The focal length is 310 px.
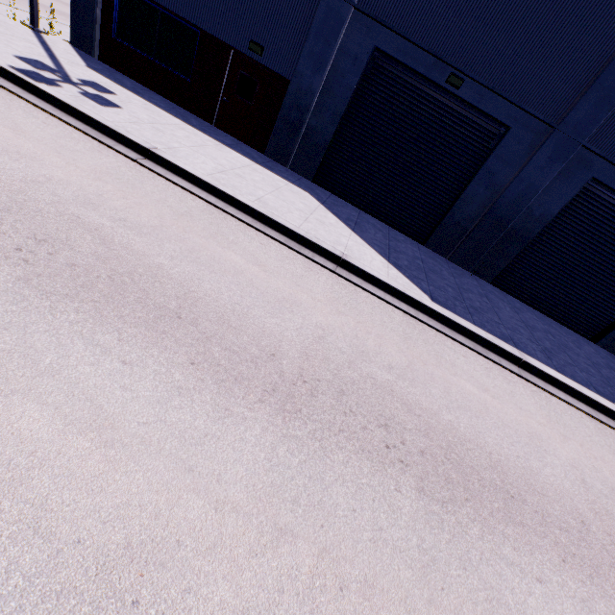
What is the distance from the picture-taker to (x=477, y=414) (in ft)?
17.2

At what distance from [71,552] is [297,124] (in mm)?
11901

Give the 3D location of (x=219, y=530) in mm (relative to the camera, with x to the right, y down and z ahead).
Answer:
(-691, 1755, 2416)

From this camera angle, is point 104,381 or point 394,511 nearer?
point 104,381

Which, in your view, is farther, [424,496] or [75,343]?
[424,496]

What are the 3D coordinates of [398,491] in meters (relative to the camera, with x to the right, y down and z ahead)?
(1.01, 2.04, 3.40)

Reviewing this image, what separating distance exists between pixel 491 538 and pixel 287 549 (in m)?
2.52

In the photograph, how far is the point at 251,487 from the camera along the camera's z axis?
2760mm

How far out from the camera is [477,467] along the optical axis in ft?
14.0

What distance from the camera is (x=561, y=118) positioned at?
9.20m

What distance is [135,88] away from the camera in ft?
34.3

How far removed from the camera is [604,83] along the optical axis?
8570 millimetres

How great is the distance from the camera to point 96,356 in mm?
3045

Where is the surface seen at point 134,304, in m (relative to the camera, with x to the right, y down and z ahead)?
(-2.12, -0.04, 3.75)

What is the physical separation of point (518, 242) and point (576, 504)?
9199mm

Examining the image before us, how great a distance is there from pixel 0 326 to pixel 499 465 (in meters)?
6.25

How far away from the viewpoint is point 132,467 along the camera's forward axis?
248 cm

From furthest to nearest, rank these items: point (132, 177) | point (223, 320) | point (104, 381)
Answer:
point (132, 177) → point (223, 320) → point (104, 381)

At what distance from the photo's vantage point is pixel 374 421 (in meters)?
4.05

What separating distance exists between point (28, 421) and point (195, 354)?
1516mm

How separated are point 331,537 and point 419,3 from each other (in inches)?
499

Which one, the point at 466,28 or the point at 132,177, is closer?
the point at 132,177

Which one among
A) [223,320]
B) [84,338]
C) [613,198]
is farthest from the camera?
[613,198]
